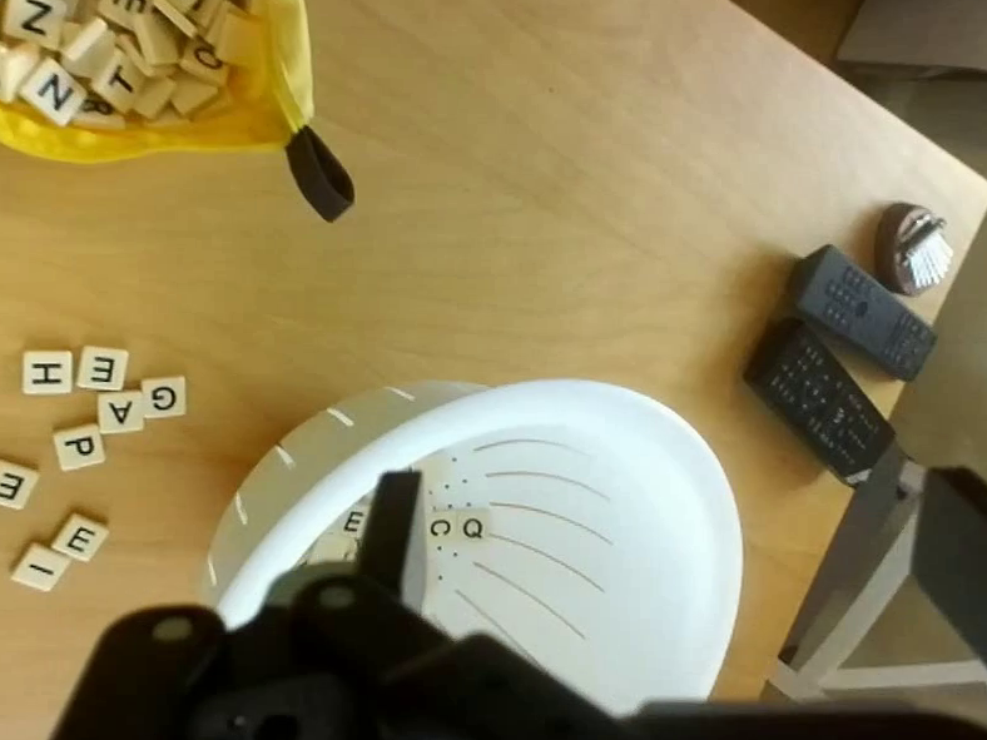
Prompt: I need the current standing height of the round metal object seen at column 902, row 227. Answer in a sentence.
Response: In this pose, the height of the round metal object seen at column 902, row 227 is 2.0cm.

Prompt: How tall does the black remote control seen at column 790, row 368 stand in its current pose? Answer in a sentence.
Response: The black remote control seen at column 790, row 368 stands 3.1cm high.

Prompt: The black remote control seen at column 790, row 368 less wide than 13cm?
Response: Yep.

